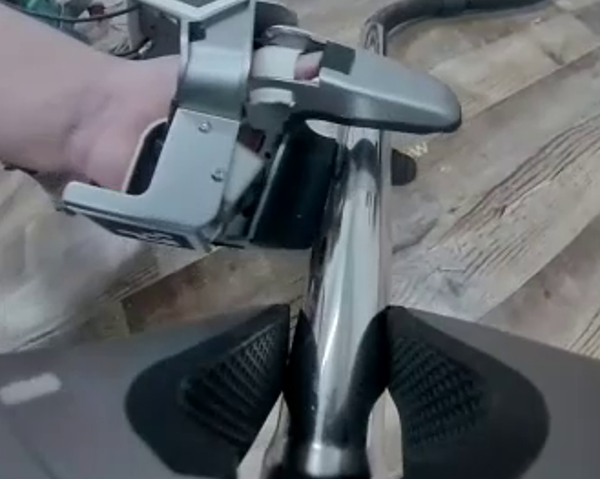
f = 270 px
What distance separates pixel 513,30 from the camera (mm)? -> 291 millimeters
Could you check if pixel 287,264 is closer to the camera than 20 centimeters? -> No
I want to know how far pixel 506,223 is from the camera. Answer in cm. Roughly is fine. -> 26 centimeters
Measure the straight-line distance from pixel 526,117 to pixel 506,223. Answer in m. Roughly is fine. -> 0.16 meters
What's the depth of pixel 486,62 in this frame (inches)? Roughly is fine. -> 11 inches
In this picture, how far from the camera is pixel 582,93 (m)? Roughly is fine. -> 0.25 meters
